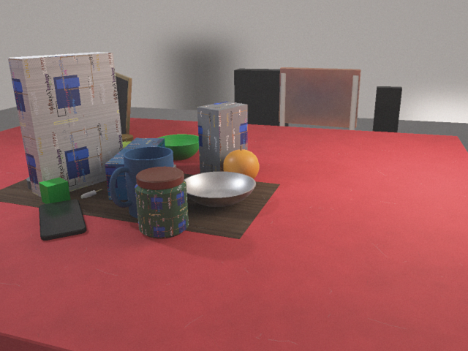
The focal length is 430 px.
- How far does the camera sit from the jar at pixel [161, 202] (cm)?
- Estimated at 67.3 centimetres.
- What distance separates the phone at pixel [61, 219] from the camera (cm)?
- It's about 75.6 centimetres away.
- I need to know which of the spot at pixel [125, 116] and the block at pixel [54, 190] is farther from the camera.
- the spot at pixel [125, 116]
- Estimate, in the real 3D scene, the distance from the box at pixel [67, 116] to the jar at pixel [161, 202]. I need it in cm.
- Close to 33.5 centimetres.
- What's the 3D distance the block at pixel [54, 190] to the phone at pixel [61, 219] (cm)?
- They're about 10.0 centimetres apart.
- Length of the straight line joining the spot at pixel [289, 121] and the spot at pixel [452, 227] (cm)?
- Straight line: 169.8 centimetres.
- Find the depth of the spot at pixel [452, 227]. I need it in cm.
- It's roughly 72.2 centimetres from the lens.
